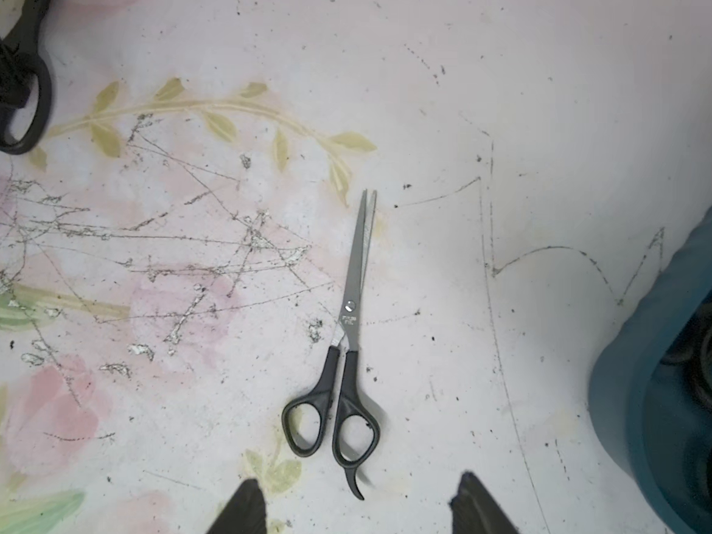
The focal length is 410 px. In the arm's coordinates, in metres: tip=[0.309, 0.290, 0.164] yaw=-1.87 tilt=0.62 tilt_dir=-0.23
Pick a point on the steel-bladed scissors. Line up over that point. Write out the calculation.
Steel-bladed scissors: at (350, 352)
Going straight down, the gripper lands at: (368, 399)
Error right in the picture ≈ -0.011 m
Error up in the picture ≈ 0.026 m
Picture right, in the arm's axes = (cos(yaw), sin(yaw)) = (cos(-1.87), sin(-1.87)) = (-0.295, -0.956)
Picture up, in the arm's axes = (-sin(yaw), cos(yaw)) = (0.956, -0.295)
Move = error right × picture right + error up × picture up = -0.011 × (-0.295, -0.956) + 0.026 × (0.956, -0.295) = (0.028, 0.003) m
New position = tip + move = (0.309, 0.290) + (0.028, 0.003) = (0.337, 0.293) m
Distance to move = √(0.028² + 0.003²) = 0.028 m
Lined up already (within 0.02 m)? 0.028 ≥ 0.02, so no
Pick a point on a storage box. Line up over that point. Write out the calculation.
Storage box: at (693, 287)
Going straight down, the gripper lands at: (368, 399)
Error right in the picture ≈ 0.139 m
Error up in the picture ≈ 0.054 m
Picture right, in the arm's axes = (cos(yaw), sin(yaw)) = (cos(-1.87), sin(-1.87)) = (-0.295, -0.956)
Picture up, in the arm's axes = (-sin(yaw), cos(yaw)) = (0.956, -0.295)
Move = error right × picture right + error up × picture up = 0.139 × (-0.295, -0.956) + 0.054 × (0.956, -0.295) = (0.011, -0.149) m
New position = tip + move = (0.309, 0.290) + (0.011, -0.149) = (0.320, 0.141) m
Distance to move = √(0.011² + (-0.149)²) = 0.149 m
Lined up already (within 0.02 m)? 0.149 ≥ 0.02, so no
